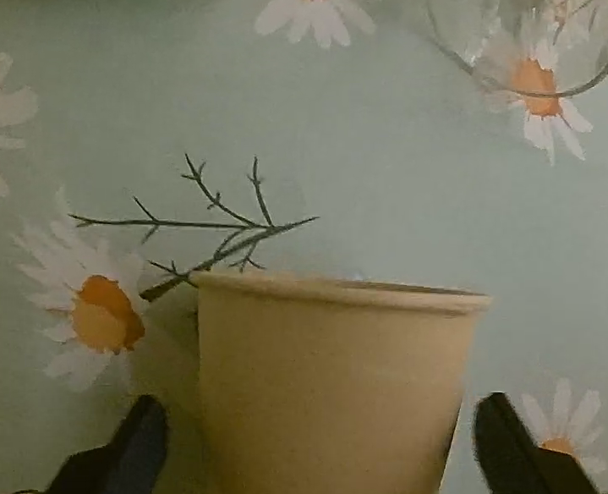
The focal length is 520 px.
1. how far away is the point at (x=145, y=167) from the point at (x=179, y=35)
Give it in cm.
approx. 4.5 centimeters
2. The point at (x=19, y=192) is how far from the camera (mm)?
approx. 134 millimeters
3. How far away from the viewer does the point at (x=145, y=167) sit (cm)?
approx. 14.6 centimeters
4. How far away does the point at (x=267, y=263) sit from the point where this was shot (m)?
approx. 0.154 meters
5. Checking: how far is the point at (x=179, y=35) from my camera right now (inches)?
approx. 6.1 inches
